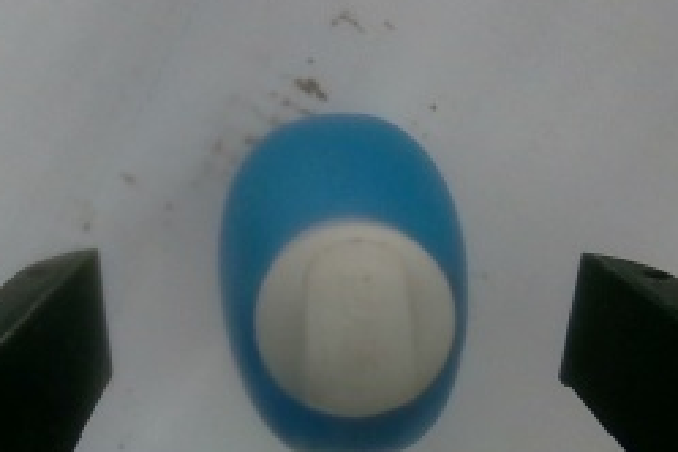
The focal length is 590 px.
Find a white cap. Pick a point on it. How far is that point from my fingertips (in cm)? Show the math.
Where the fingertips would meet: at (328, 303), depth ≈ 11.4 cm
White cap: at (355, 298), depth ≈ 8.8 cm
Ahead = object depth − fingertip depth = 8.8 − 11.4 = -2.6 cm
Right of the fingertips ≈ 0.2 cm
Down from the fingertips ≈ -0.2 cm
Distance = √(ahead² + right² + down²) = √((-2.6)² + 0.2² + (-0.2)²) = 2.6 cm
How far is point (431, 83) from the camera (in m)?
0.267
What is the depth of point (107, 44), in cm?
26.8
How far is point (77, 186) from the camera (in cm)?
28.2
